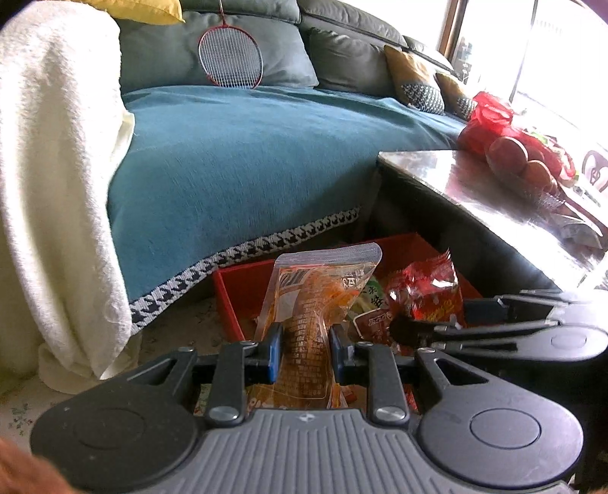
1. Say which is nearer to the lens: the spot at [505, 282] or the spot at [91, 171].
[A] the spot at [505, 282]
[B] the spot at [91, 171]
[B] the spot at [91, 171]
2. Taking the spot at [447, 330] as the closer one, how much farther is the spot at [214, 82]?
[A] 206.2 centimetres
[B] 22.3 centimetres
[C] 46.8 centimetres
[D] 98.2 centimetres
[C] 46.8 centimetres
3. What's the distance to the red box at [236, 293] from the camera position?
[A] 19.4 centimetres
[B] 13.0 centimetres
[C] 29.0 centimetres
[C] 29.0 centimetres
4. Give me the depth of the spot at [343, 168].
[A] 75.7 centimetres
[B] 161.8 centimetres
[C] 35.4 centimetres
[C] 35.4 centimetres
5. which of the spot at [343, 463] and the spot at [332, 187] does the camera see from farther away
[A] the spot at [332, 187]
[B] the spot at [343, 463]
[A] the spot at [332, 187]
